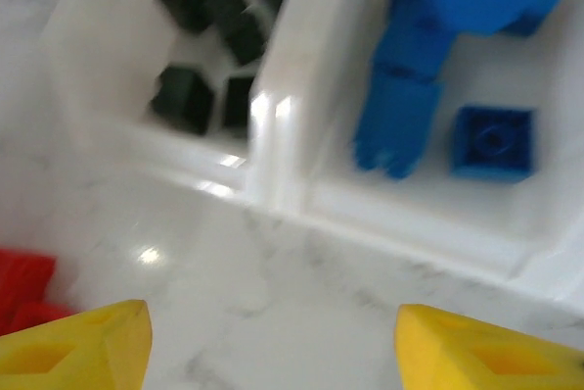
**Question:** Suppose the small blue brick seen at (x=413, y=48) gets flicked horizontally so it crosses the whole picture before leaving. Does it go right or left?
**Answer:** Left.

**Question:** Suppose a haze effect is added that grows stronger toward the bottom of the picture; which of the small blue brick seen at (x=413, y=48) or the blue lego seen at (x=493, y=140) looks hazier?
**Answer:** The blue lego.

**Question:** Counting pixel columns from the left edge, does the blue lego seen at (x=493, y=140) come after the middle column?
**Answer:** Yes.

